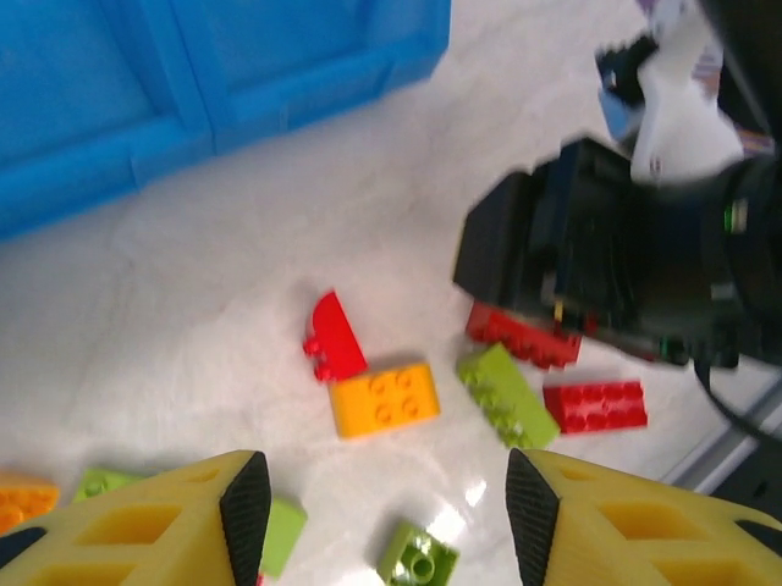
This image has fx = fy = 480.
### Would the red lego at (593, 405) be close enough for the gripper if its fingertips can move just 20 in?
Yes

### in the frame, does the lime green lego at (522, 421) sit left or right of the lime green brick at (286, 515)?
right

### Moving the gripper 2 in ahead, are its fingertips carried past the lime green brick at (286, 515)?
No

